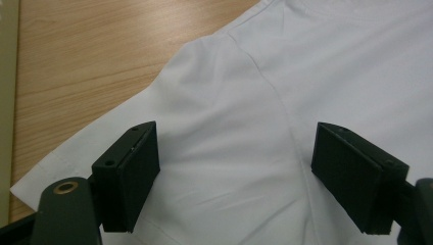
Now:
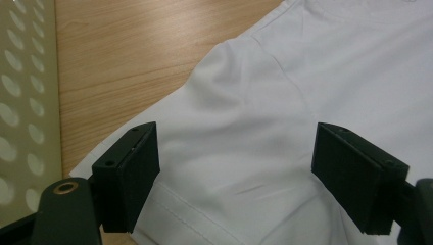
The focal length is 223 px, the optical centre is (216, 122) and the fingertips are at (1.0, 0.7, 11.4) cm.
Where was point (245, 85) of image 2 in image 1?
[217, 85]
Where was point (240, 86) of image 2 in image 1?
[212, 86]
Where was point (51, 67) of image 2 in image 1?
[8, 69]
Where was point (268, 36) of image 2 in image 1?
[245, 33]
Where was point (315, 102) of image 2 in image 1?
[292, 102]
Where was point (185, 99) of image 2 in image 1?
[151, 102]
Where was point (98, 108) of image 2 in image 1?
[59, 112]
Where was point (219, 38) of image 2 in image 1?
[194, 36]
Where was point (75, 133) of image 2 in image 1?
[31, 140]
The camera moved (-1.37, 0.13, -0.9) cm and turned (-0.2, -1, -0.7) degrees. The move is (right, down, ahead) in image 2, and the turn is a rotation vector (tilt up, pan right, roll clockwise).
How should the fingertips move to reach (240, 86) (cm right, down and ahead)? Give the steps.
In image 1: (212, 86)
Lens distortion: small
Without the rotation = (212, 86) rotated by (0.2, 1, 0.7) degrees = (216, 85)
Parallax in x = 216 − 240 = -24 px
Pixels from centre = 216 − 216 = 0 px
Depth = (focal length × move right − pixels from centre × move ahead) / parallax = (223 × (-1.37) − 0 × (-0.9)) / (-24) = (-305.51 − 0) / (-24) = -305.51 / (-24) = 12.7 cm
Right of the camera = (x − centre x) × depth / focal length = (240 − 216) × 12.7 / 223 = 1.4 cm
Down from the camera = (y − centre y) × depth / focal length = (86 − 122) × 12.7 / 223 = -2.1 cm
Offset = (right, down, depth) − fingertips = (1.4, -2.1, 12.7) − (1.0, 0.7, 11.4) = (0.4, -2.8, 1.3) cm
Would closing now pinch that exact spot? no
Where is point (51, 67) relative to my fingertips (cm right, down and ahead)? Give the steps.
In image 1: (8, 69)
Lens distortion: small
Without the rotation = (8, 69) rotated by (0.2, 1, 0.7) degrees = (16, 67)
Parallax in x = 16 − 51 = -35 px
Pixels from centre = 16 − 216 = -200 px
Depth = (focal length × move right − pixels from centre × move ahead) / parallax = (223 × (-1.37) − (-200) × (-0.9)) / (-35) = (-305.51 − 180) / (-35) = -485.51 / (-35) = 13.9 cm
Right of the camera = (x − centre x) × depth / focal length = (51 − 216) × 13.9 / 223 = -10.3 cm
Down from the camera = (y − centre y) × depth / focal length = (67 − 122) × 13.9 / 223 = -3.4 cm
Offset = (right, down, depth) − fingertips = (-10.3, -3.4, 13.9) − (1.0, 0.7, 11.4) = (-11.3, -4.1, 2.5) cm
Would closing now pinch that exact spot? no
